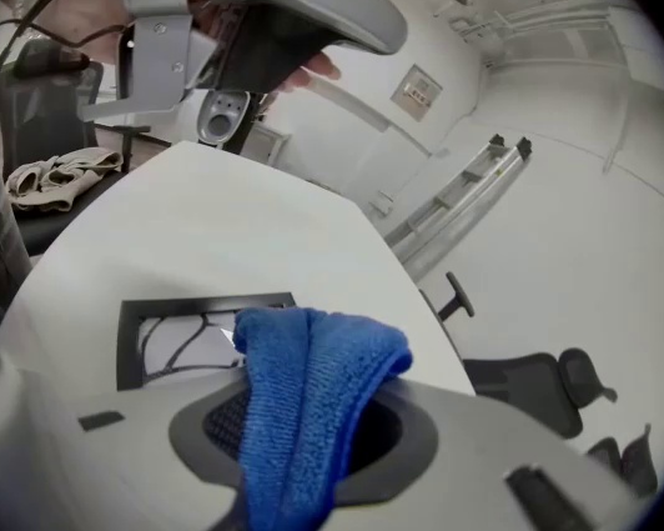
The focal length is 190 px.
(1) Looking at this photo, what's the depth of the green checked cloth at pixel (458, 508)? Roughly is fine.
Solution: I can't tell, because I don't see any green checked cloth.
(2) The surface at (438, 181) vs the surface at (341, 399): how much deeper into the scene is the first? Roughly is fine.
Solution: 196 cm
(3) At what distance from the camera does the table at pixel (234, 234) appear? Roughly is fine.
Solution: 23 cm
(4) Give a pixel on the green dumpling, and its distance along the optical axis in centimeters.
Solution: I can't tell, because I don't see any green dumpling.
